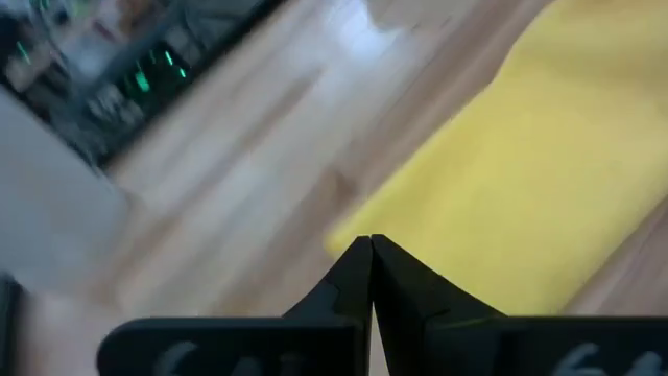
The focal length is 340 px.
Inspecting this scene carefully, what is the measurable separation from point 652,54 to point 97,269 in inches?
17.27

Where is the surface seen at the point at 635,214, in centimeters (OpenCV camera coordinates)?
(11.5, 0.9, 12.9)

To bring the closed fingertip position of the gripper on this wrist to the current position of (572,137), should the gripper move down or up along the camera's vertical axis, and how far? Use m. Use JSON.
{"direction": "up", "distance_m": 0.043}

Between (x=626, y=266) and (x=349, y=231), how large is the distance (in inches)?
4.93

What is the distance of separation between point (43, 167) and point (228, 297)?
217 millimetres

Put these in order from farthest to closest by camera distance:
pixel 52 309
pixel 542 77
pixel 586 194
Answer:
pixel 52 309, pixel 542 77, pixel 586 194

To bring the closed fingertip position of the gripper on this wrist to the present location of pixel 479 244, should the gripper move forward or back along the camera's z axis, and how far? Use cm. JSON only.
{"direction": "forward", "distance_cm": 3.4}

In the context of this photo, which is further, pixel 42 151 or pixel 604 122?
pixel 42 151

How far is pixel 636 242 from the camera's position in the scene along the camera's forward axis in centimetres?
13.1

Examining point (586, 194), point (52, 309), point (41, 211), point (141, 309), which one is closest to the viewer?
point (586, 194)

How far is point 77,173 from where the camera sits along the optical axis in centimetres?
31.8

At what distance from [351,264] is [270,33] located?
448mm

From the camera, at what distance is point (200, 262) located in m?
0.26

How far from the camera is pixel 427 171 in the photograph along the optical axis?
17.8 cm

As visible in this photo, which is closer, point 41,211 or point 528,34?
point 528,34

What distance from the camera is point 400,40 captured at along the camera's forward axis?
29.3 centimetres

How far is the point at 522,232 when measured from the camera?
0.14 meters

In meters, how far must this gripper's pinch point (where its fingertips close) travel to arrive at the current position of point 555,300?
0.07

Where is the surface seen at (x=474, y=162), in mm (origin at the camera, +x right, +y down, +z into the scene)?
(67, -14, 166)

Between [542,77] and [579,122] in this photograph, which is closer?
[579,122]

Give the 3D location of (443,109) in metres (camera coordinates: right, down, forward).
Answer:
(0.070, -0.055, 0.222)

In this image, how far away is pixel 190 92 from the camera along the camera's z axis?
48.4 cm

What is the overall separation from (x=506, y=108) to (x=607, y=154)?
5.1cm

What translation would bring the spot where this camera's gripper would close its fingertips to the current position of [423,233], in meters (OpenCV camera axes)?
(0.031, 0.001, 0.051)

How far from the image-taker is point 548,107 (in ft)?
0.53

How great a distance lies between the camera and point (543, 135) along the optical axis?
0.510 ft

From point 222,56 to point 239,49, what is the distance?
0.086 feet
